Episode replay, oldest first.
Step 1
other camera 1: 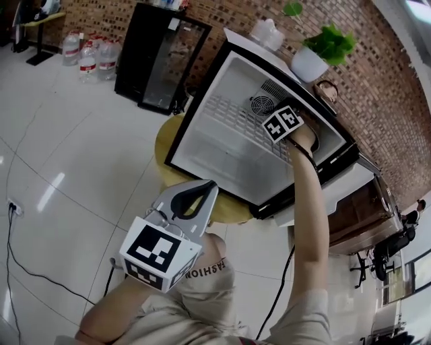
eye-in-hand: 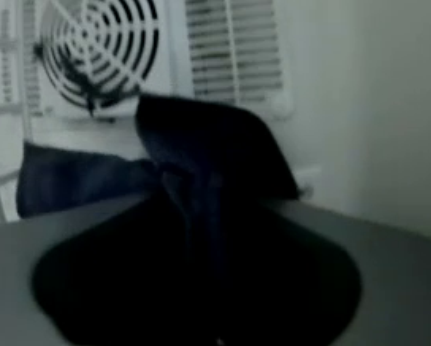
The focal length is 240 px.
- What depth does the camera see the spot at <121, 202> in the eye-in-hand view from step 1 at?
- Somewhere near 0.091m.
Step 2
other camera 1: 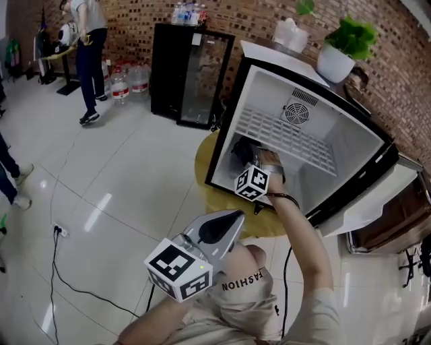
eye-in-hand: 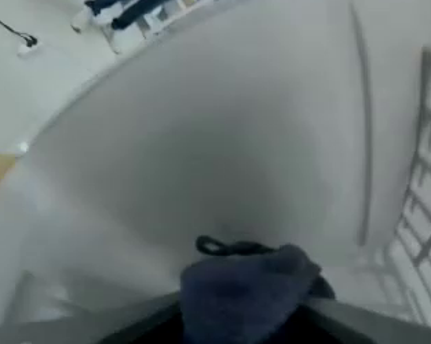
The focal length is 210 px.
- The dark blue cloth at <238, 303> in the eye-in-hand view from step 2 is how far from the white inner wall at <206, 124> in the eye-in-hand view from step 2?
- approx 0.072m
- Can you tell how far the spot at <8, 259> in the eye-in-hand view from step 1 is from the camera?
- Roughly 0.048m.
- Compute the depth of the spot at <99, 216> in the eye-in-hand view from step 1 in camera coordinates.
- I'd say 0.077m.
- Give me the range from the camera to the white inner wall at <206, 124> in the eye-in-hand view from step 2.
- Somewhere near 0.088m.
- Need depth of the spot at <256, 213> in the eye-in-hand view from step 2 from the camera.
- The depth is 0.116m.
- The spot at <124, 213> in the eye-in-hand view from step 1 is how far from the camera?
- Approximately 0.083m.
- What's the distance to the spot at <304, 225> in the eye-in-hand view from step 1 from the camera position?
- 0.074m from the camera.
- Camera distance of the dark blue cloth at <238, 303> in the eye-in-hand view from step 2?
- Roughly 0.066m from the viewpoint.
